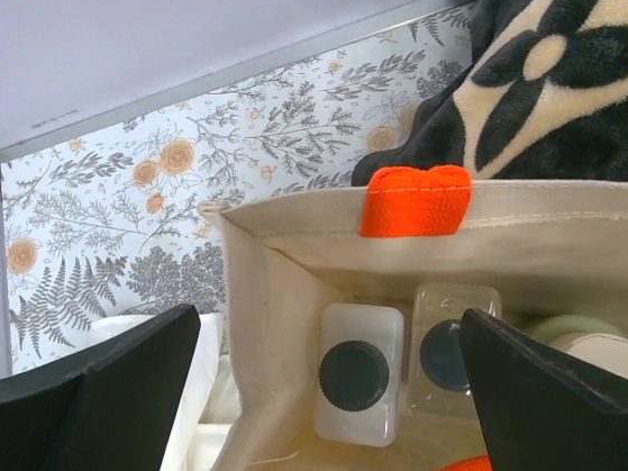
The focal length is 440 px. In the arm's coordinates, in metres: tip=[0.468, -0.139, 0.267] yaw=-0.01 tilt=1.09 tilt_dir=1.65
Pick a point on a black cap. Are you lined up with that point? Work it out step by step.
Black cap: at (352, 369)
Going straight down, the gripper lands at: (355, 330)
Gap right in the picture ≈ 0.000 m
Gap up in the picture ≈ -0.020 m
Picture right, in the arm's axes = (cos(yaw), sin(yaw)) = (cos(-0.01), sin(-0.01)) = (1.000, -0.010)
Picture up, in the arm's axes = (-sin(yaw), cos(yaw)) = (0.010, 1.000)
Move = gap right × picture right + gap up × picture up = 0.000 × (1.000, -0.010) + (-0.020) × (0.010, 1.000) = (0.000, -0.020) m
New position = tip + move = (0.468, -0.139) + (0.000, -0.020) = (0.468, -0.159) m
Distance to move = √(0.000² + (-0.020)²) = 0.02000 m
Lined up (within 0.02 m)? 0.02000 ≥ 0.02, so no
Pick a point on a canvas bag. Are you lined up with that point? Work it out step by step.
Canvas bag: at (599, 250)
Going straight down, the gripper lands at: (355, 330)
Gap right in the picture ≈ 0.115 m
Gap up in the picture ≈ 0.033 m
Picture right, in the arm's axes = (cos(yaw), sin(yaw)) = (cos(-0.01), sin(-0.01)) = (1.000, -0.010)
Picture up, in the arm's axes = (-sin(yaw), cos(yaw)) = (0.010, 1.000)
Move = gap right × picture right + gap up × picture up = 0.115 × (1.000, -0.010) + 0.033 × (0.010, 1.000) = (0.115, 0.032) m
New position = tip + move = (0.468, -0.139) + (0.115, 0.032) = (0.583, -0.107) m
Distance to move = √(0.115² + 0.032²) = 0.119 m
Lined up (within 0.02 m)? 0.119 ≥ 0.02, so no
